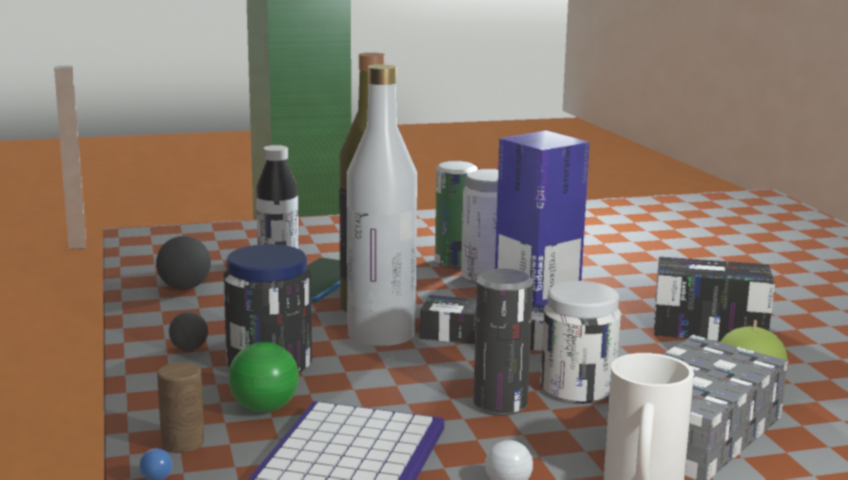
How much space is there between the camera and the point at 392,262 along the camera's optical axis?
1.244 m

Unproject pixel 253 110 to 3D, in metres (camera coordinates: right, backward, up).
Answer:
(-0.377, -2.559, 0.287)

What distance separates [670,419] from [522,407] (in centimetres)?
20.5

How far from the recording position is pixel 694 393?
3.346ft

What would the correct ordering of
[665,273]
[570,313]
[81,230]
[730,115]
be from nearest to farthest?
[570,313]
[665,273]
[81,230]
[730,115]

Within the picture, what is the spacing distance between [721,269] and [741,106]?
3554 mm

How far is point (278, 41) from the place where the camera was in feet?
7.355

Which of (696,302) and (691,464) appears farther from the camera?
(696,302)

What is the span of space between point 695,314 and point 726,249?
356mm

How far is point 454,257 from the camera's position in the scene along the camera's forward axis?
1.516 m

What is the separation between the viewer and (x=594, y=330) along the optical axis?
110.8 centimetres

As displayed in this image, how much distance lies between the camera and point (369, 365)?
3.998 feet

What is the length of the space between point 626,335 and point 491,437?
304 mm

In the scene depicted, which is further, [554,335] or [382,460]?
[554,335]

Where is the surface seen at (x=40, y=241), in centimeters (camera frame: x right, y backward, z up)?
(-129.6, -390.8, -0.5)

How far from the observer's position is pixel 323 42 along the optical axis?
7.431ft

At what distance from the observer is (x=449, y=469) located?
3.304 feet
